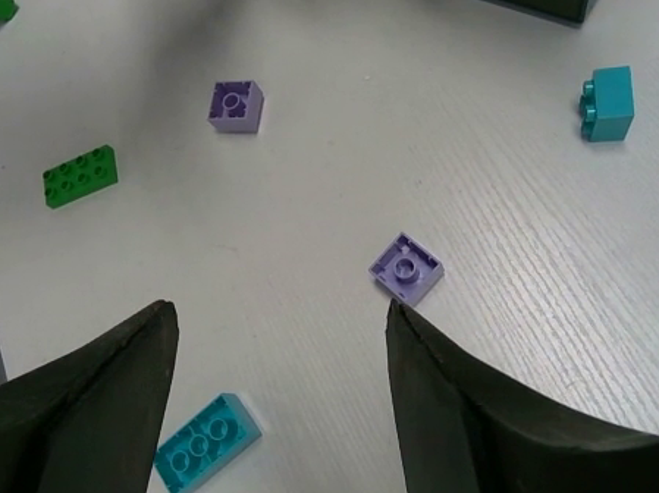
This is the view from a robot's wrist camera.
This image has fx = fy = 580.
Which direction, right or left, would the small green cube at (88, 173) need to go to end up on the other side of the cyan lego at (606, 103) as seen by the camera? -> right
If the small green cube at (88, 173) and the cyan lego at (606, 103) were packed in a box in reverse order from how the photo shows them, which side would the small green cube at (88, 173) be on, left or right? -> right
